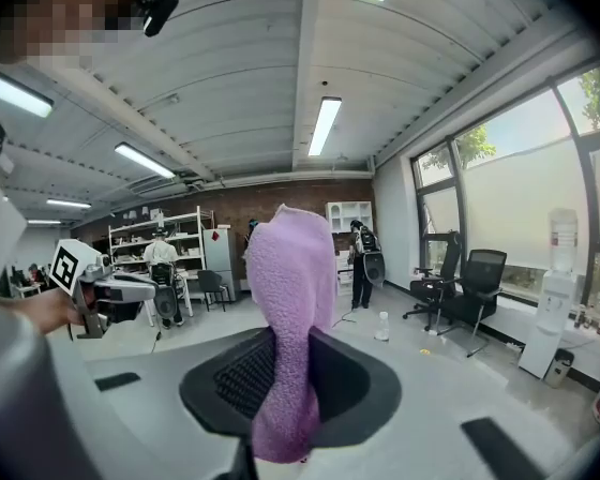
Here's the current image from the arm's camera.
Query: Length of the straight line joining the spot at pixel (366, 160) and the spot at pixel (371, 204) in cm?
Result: 105cm
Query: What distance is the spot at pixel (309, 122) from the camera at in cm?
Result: 213cm
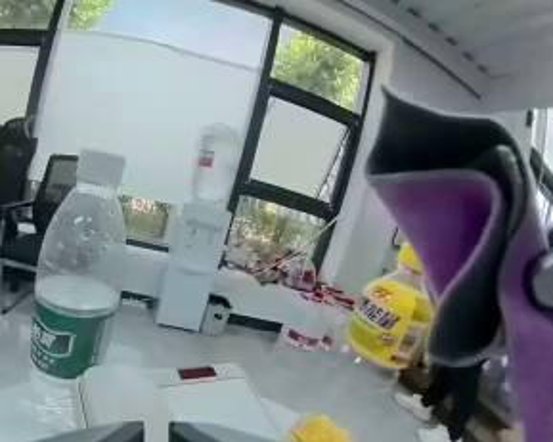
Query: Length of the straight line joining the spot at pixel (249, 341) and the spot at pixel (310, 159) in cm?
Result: 160cm
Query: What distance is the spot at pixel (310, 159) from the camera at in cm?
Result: 265cm
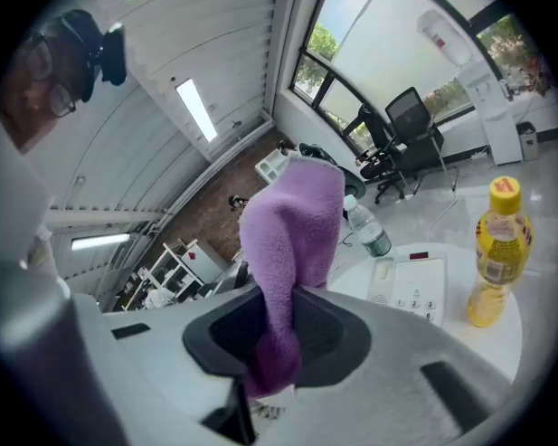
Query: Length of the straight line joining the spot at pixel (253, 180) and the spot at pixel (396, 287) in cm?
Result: 338cm
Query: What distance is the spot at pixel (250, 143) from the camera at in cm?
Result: 314cm
